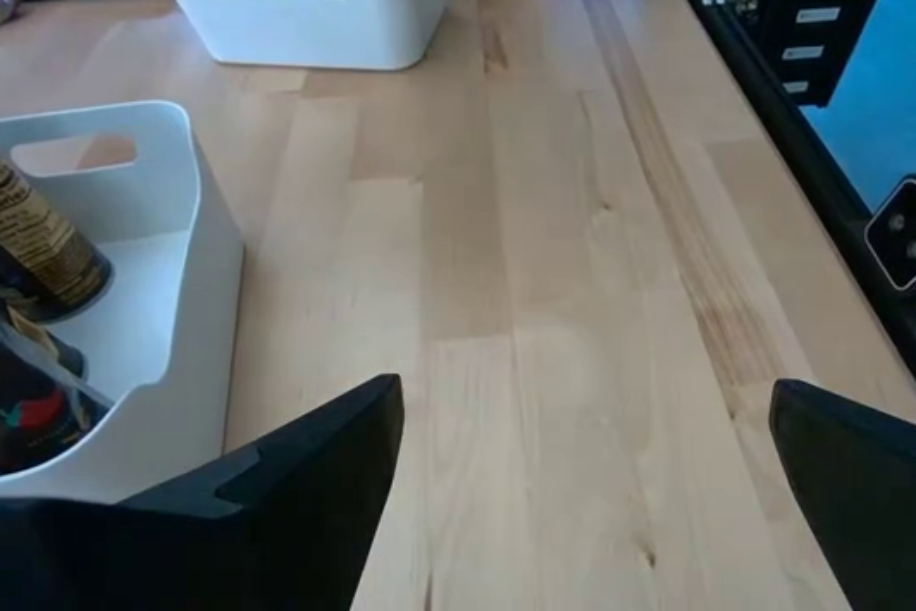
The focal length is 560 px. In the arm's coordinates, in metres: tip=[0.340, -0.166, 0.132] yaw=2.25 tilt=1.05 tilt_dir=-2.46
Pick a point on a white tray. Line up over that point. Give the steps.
White tray: pixel (152, 334)
Where the gripper would land: (554, 585)
Offset right in the picture ~ -0.202 m
Offset up in the picture ~ 0.117 m
Picture right, in the arm's axes = (cos(yaw), sin(yaw)) = (cos(2.25), sin(2.25)) = (-0.628, 0.778)
Picture up, in the arm's axes = (-sin(yaw), cos(yaw)) = (-0.778, -0.628)
Move = offset right * picture right + offset up * picture up = -0.202 * (-0.628, 0.778) + 0.117 * (-0.778, -0.628) = (0.036, -0.231) m
New position = tip + move = (0.340, -0.166) + (0.036, -0.231) = (0.376, -0.397) m
Distance to move = sqrt(0.036**2 + (-0.231)**2) = 0.234 m
Lined up to begin with (within 0.02 m)? 0.234 >= 0.02, so no
